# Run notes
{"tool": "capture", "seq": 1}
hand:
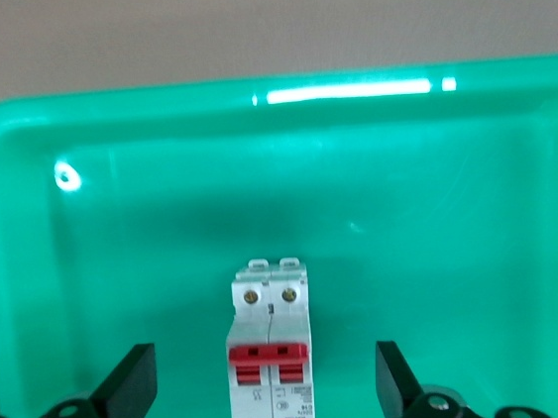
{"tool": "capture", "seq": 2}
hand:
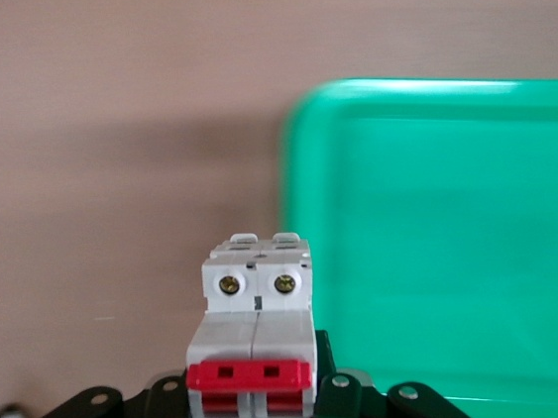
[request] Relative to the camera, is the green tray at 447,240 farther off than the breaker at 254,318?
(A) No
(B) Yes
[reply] B
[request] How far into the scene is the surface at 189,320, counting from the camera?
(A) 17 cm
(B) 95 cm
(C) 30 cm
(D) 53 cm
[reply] C
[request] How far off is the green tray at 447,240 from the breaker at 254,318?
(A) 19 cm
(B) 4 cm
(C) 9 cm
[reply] A
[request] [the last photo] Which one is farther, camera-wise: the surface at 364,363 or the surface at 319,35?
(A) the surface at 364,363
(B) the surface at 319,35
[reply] A
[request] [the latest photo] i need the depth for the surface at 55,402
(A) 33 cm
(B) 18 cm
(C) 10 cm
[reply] A
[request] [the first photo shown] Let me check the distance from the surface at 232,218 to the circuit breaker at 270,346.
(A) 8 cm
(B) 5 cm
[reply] A
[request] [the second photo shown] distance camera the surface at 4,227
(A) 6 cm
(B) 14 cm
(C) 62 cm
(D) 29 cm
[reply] D
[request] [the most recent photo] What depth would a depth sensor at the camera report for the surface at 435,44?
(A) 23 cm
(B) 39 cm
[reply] A
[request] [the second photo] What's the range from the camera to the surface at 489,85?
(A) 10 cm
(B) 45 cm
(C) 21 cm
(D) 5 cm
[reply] C
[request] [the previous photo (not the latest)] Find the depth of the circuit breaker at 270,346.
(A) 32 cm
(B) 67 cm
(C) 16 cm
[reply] C
